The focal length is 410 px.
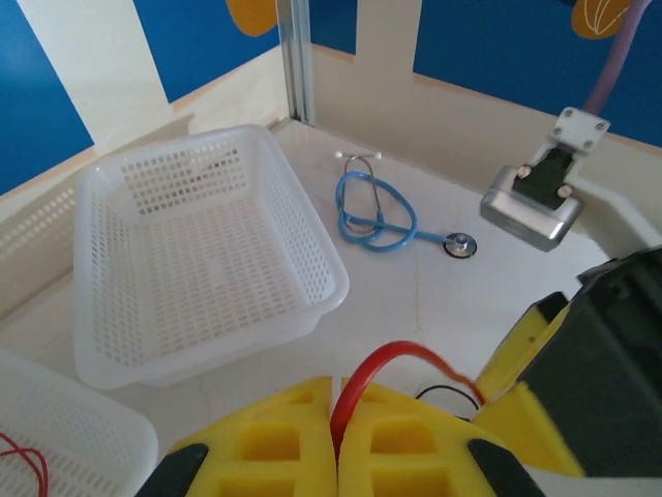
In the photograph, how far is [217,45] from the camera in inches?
24.73

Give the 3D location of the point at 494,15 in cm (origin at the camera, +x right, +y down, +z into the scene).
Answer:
(21.8, -31.0, 53.7)

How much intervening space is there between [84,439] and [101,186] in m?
0.318

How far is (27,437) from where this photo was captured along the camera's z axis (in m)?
0.408

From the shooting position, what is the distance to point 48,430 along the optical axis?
0.405 meters

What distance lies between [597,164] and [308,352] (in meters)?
0.482

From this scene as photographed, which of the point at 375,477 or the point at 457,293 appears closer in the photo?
the point at 375,477

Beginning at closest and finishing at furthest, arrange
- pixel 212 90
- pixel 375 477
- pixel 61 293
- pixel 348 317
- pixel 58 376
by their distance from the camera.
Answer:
pixel 375 477 < pixel 58 376 < pixel 348 317 < pixel 61 293 < pixel 212 90

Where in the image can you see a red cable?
[378,363]

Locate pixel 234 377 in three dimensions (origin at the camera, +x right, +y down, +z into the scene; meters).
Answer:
(-0.109, 0.145, 0.455)

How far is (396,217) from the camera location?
612mm

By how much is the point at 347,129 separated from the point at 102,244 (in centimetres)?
50.7

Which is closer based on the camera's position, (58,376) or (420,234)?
(58,376)

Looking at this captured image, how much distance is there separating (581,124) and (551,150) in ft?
0.053

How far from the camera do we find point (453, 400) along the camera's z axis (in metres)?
0.435

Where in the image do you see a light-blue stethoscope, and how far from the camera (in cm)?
(378,212), 61.7 cm

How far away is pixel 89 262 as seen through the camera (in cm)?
44.0

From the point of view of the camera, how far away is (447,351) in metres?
0.472

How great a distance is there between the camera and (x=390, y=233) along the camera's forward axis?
1.933ft
